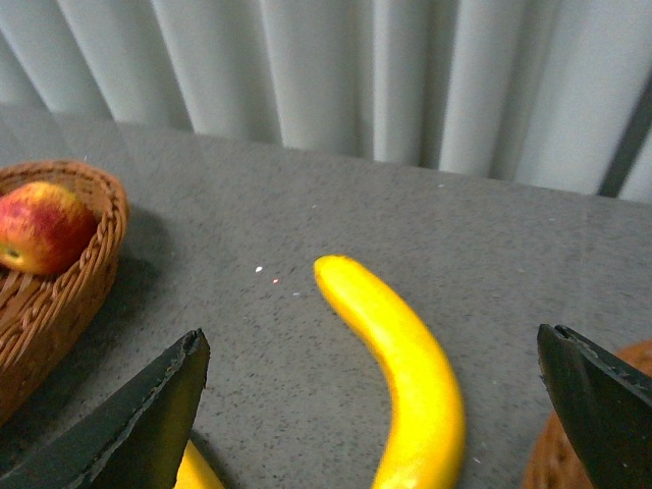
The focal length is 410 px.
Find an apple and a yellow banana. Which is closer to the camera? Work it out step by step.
Apple: at (48, 226), depth: about 32.5 cm
Yellow banana: at (424, 448), depth: about 19.9 cm
Comparison: 19.9 < 32.5
Closer to the camera: yellow banana
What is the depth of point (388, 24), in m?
0.356
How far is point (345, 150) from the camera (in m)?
0.488
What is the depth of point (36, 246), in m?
0.323
